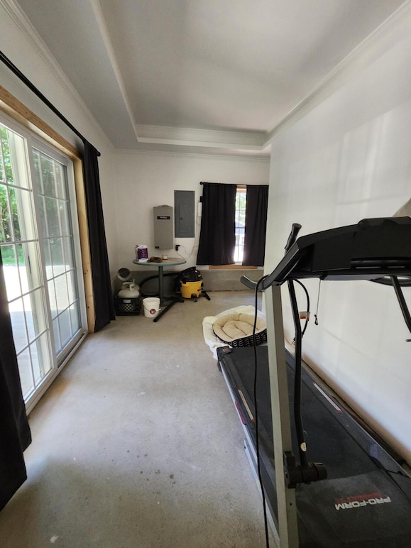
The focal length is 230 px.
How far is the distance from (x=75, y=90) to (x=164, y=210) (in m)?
2.12

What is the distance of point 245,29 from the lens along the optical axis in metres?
1.73

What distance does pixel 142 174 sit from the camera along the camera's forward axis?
406cm

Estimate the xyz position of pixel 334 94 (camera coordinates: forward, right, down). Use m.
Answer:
(1.89, 1.09, -1.52)

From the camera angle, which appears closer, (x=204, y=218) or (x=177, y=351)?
(x=177, y=351)

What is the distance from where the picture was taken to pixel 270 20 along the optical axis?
1.65 m

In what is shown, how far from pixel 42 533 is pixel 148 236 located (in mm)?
3793

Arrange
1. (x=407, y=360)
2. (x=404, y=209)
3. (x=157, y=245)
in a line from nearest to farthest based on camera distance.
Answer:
(x=404, y=209)
(x=407, y=360)
(x=157, y=245)

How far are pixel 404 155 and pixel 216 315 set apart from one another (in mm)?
2667

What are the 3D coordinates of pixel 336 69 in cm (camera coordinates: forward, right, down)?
(210, 124, -193)

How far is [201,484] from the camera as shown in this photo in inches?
48.7

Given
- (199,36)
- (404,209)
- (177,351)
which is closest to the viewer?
(404,209)

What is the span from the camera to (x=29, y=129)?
1.70 meters

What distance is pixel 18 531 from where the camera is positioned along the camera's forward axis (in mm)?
1047

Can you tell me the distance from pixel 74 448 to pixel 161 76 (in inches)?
128

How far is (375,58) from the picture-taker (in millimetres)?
1791

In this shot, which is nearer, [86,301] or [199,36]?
[199,36]

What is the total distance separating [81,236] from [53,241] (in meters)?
0.45

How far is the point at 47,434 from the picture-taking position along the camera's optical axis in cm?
152

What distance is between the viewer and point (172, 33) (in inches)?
70.6

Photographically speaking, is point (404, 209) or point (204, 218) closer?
point (404, 209)

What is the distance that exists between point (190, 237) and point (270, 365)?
3821 millimetres

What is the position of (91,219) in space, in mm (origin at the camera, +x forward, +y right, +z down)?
(2593, -1299, -619)
